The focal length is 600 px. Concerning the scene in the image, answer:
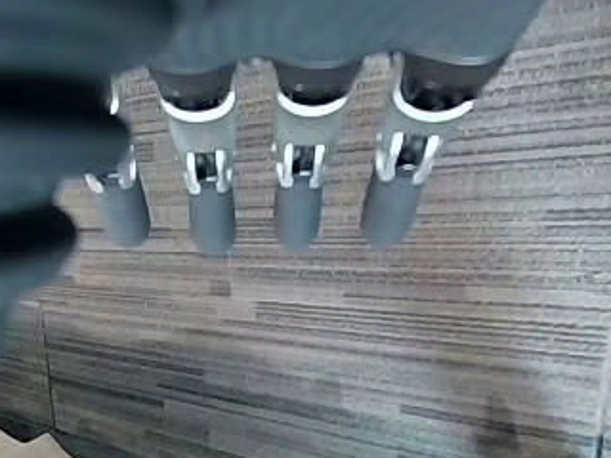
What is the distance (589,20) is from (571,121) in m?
0.084

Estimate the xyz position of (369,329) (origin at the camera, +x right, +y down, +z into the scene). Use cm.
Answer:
(7.4, 11.7, 71.6)

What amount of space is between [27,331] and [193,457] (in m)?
0.373

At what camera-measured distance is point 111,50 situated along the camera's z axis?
0.215ft

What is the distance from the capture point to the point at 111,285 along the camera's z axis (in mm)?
874

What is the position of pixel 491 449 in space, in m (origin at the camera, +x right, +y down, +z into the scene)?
(0.200, 0.239, 0.665)

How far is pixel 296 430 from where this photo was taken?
76.0 cm

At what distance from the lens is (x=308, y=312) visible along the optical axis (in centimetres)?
74.8

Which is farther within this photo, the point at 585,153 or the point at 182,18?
the point at 585,153

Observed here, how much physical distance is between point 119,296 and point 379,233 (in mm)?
764

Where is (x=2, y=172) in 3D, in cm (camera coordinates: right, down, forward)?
(-3.0, -0.6, 5.9)

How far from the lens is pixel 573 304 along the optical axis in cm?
63.6

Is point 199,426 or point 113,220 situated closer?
point 113,220

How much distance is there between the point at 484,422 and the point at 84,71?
679 mm

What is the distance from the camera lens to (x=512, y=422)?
0.657m

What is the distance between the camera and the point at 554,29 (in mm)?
638

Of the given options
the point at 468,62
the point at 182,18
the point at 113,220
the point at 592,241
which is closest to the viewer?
the point at 182,18

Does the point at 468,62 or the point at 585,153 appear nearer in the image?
the point at 468,62

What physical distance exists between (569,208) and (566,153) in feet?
0.168

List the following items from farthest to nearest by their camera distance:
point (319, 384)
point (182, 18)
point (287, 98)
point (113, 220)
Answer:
1. point (319, 384)
2. point (113, 220)
3. point (287, 98)
4. point (182, 18)

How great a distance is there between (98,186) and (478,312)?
0.579 m

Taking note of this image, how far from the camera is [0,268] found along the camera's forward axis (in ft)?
0.206

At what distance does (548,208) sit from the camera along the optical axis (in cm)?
64.4
